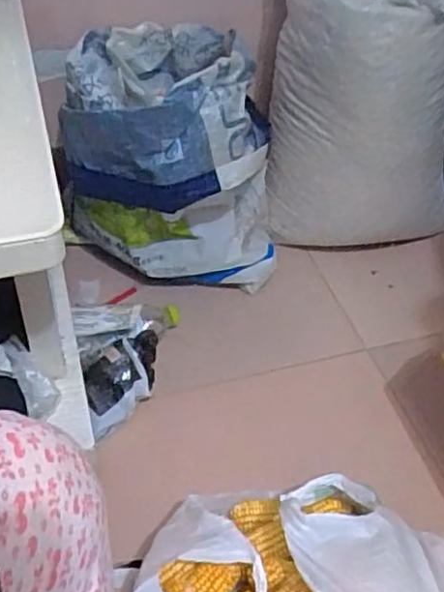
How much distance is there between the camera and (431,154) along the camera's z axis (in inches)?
41.90

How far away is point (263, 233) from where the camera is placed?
3.887 ft

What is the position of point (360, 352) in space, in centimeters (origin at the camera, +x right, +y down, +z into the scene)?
(22.4, 9.1, 105.8)

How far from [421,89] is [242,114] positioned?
0.917 ft

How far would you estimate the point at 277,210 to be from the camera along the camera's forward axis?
3.743 feet

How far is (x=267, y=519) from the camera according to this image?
2.622ft

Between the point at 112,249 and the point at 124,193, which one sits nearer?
the point at 124,193

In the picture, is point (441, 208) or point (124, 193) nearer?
point (124, 193)

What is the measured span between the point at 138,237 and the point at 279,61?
398 mm

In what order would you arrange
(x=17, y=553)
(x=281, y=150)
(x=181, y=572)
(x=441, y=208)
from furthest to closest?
(x=441, y=208) > (x=281, y=150) > (x=181, y=572) > (x=17, y=553)

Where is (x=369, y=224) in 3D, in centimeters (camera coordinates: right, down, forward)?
(25.7, -12.5, 112.8)

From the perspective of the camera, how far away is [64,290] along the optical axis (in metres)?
0.903

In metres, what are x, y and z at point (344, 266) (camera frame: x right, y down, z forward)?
(0.230, -0.056, 1.212)

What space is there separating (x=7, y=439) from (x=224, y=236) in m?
0.767

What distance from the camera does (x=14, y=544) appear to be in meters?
0.316

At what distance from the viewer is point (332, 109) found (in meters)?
0.999

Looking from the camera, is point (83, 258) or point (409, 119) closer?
point (409, 119)

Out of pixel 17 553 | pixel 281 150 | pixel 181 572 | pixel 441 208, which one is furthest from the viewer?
pixel 441 208

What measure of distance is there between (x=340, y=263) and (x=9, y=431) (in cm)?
93.9

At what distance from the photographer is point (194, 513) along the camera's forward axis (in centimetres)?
75.0

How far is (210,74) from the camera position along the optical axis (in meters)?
0.854

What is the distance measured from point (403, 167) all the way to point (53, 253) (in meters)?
0.672

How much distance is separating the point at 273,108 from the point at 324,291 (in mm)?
335
